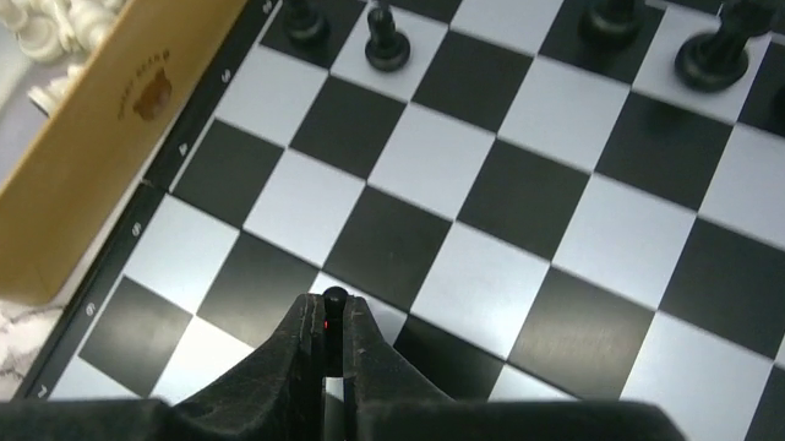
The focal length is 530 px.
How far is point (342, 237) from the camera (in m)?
0.17
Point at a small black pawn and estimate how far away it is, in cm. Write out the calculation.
Pixel: (388, 42)
Opposite edges: (387, 7), (387, 71)
Apparent size = 71 − 7 = 64 px
Real size ≈ 2.2 cm
Depth = focal length × real size ÷ apparent size = 530 × 2.2 ÷ 64 = 18.2 cm
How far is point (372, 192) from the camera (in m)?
0.17
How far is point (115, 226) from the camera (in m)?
0.19
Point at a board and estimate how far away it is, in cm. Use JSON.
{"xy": [590, 234], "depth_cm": 16.0}
